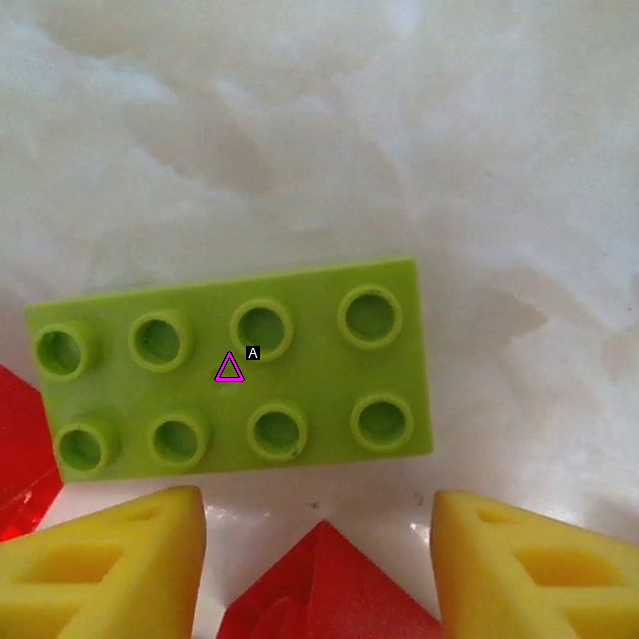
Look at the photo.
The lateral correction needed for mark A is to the left.
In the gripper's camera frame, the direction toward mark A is up.
